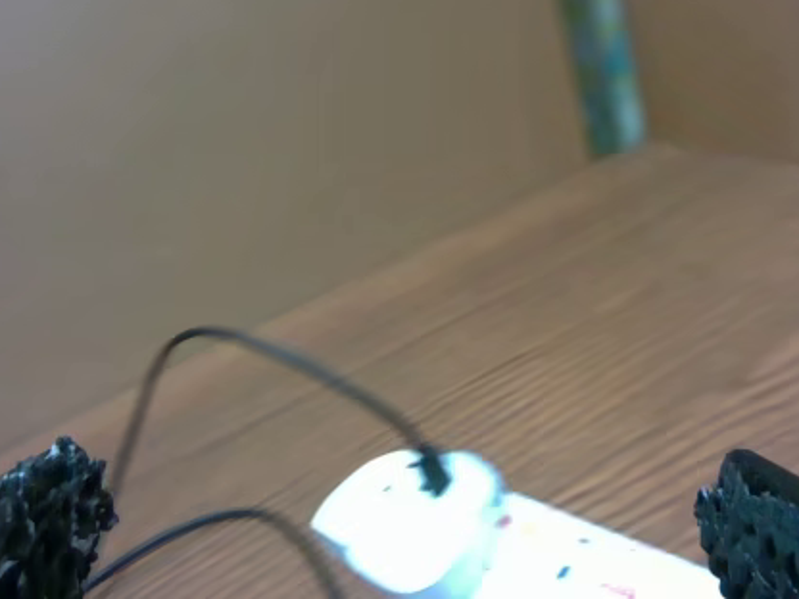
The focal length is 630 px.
Along its own axes, the gripper should go toward the white power strip located at (563, 557) by 2.5 inches right and 6.1 inches down.
Moving straight along its axis, the tool tip reaches the level of the white power strip located at (563, 557) after 4.5 inches.
